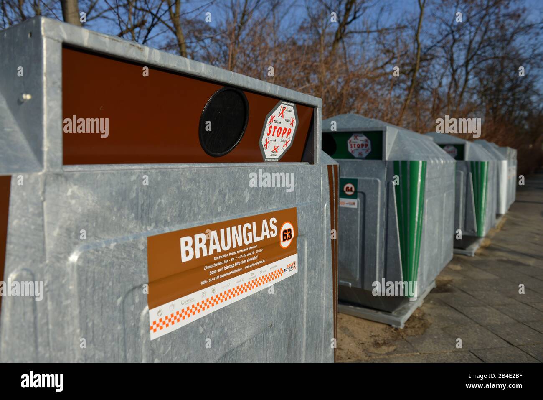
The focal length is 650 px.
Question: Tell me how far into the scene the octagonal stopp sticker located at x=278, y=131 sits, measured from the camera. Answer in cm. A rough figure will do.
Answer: 185 cm from the camera.

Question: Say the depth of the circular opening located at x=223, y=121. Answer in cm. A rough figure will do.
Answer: The depth is 166 cm.

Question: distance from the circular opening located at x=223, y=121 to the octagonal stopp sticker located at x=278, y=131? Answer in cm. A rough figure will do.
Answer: approx 23 cm

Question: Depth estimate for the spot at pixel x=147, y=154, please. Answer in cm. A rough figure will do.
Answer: The depth is 151 cm.

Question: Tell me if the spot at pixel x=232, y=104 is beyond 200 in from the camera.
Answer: no

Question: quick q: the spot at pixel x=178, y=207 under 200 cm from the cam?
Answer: yes

